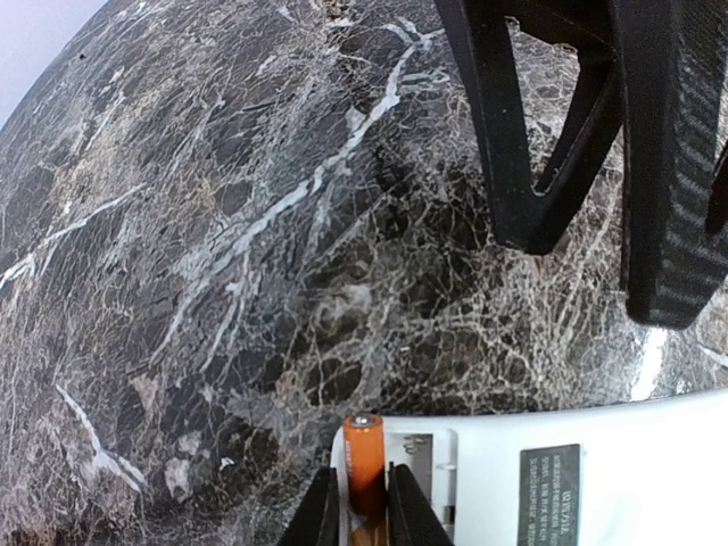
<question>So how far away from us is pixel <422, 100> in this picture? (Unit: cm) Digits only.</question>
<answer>15.0</answer>
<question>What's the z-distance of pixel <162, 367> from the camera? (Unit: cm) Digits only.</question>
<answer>13.4</answer>
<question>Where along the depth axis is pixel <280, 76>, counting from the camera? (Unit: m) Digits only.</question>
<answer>0.172</answer>
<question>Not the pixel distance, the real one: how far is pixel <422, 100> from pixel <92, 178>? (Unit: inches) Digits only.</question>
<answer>7.1</answer>
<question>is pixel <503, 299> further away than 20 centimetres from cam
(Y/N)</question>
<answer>N</answer>
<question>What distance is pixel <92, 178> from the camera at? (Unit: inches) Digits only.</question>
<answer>7.1</answer>
